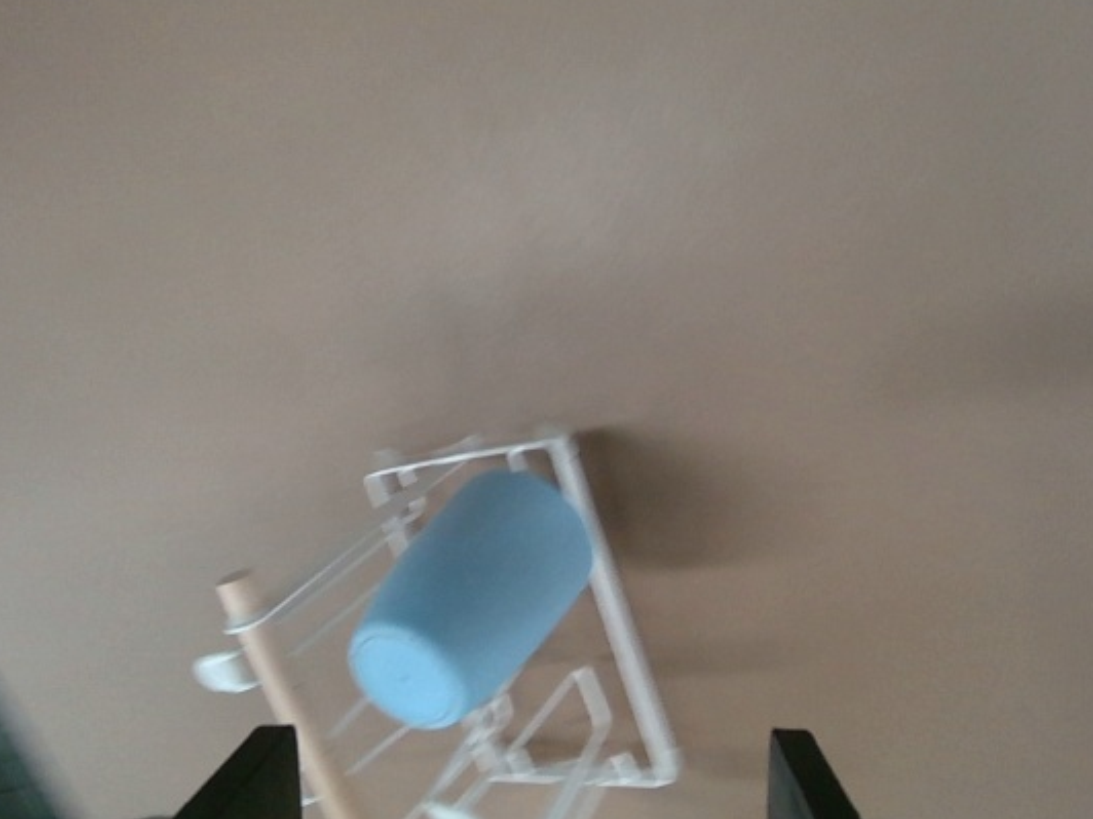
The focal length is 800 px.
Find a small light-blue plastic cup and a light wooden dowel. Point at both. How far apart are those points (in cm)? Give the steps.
Small light-blue plastic cup: at (471, 600), depth ≈ 31.2 cm
Light wooden dowel: at (321, 764), depth ≈ 33.0 cm
Difference in the image plane ≈ 9.7 cm
Depth difference = 33.0 − 31.2 = 1.8 cm
Distance = √(difference in the image plane² + depth difference²) = √(9.7² + 1.8²) = 9.9 cm
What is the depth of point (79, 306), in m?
0.536
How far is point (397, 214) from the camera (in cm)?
41.1
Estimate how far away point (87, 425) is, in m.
0.584
